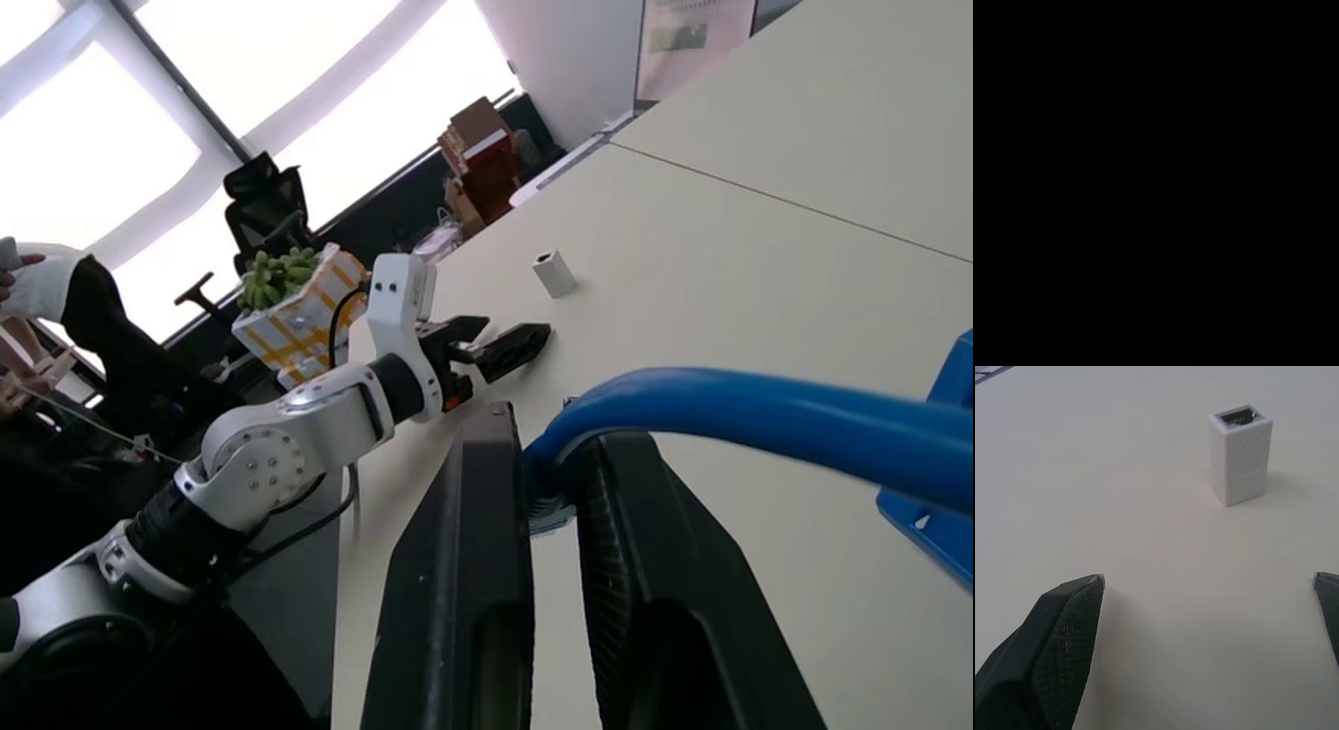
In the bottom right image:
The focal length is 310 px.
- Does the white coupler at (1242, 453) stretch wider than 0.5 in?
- Yes
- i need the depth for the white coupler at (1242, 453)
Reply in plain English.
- About 4.6 in.
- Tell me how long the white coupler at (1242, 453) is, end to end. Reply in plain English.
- I'd put the white coupler at (1242, 453) at 1.5 in.
